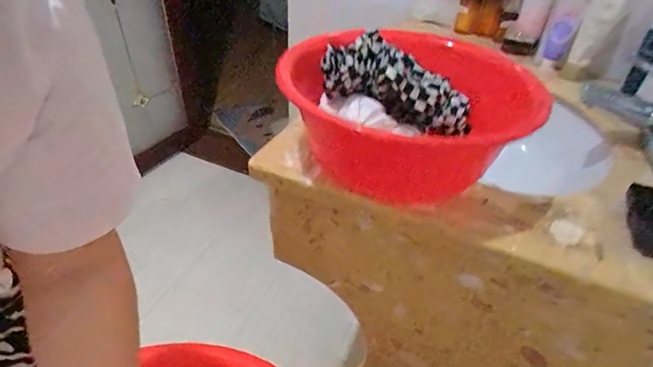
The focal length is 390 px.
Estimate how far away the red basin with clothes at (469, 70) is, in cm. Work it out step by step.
Edges: (276, 83), (551, 112)
True size: about 39.3 cm
Size in pixels = sqrt((551 - 276)^2 + (112 - 83)^2) = 277 px
Distance from the camera = focal length * true size / size in pixels = 390 * 39.3 / 277 = 55.3 cm
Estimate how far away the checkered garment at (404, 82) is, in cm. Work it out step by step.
Edges: (321, 58), (470, 106)
True size: about 21.5 cm
Size in pixels = sqrt((470 - 321)^2 + (106 - 58)^2) = 157 px
Distance from the camera = focal length * true size / size in pixels = 390 * 21.5 / 157 = 53.4 cm
